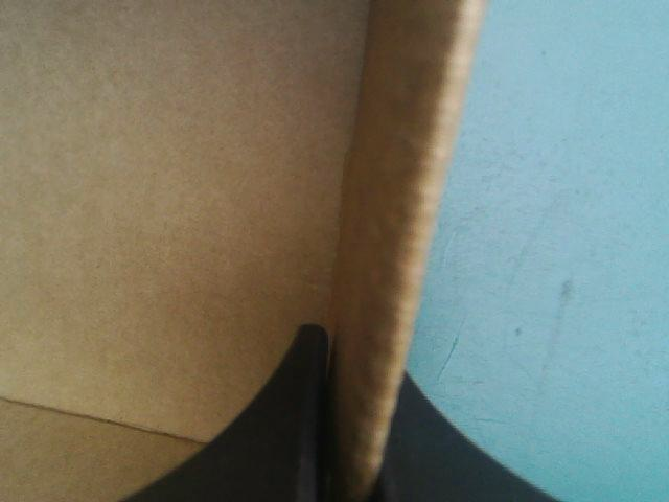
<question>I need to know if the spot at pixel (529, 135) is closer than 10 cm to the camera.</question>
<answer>nope</answer>
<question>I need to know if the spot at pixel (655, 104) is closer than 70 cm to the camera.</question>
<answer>yep</answer>
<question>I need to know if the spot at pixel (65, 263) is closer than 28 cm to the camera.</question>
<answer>yep</answer>
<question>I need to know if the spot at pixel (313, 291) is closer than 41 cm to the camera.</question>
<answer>yep</answer>
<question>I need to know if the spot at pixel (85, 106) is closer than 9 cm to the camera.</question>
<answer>nope</answer>
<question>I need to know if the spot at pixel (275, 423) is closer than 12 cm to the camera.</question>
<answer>yep</answer>
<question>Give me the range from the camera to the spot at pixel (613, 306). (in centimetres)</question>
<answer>From the lens, the spot at pixel (613, 306) is about 30.1 cm away.</answer>
